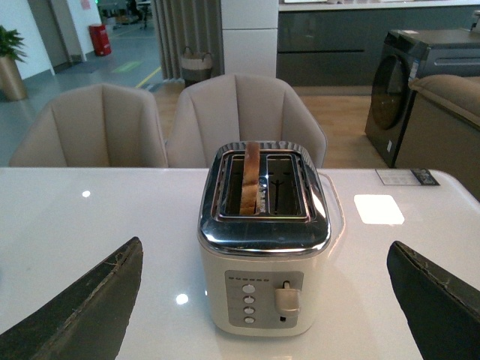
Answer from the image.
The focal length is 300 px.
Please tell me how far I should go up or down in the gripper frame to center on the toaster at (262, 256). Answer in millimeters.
Down by 147 mm

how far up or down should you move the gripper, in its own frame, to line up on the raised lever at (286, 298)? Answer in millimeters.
Down by 204 mm

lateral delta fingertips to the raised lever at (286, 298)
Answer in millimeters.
Right by 43 mm

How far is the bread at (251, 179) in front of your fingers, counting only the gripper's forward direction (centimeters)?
Around 24.3 cm

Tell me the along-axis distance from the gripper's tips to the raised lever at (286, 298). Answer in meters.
Around 0.145 m

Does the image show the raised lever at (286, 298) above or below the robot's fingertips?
Below

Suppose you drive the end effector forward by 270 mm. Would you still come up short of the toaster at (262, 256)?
No

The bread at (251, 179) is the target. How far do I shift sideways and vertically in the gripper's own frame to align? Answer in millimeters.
Right by 5 mm, then down by 109 mm

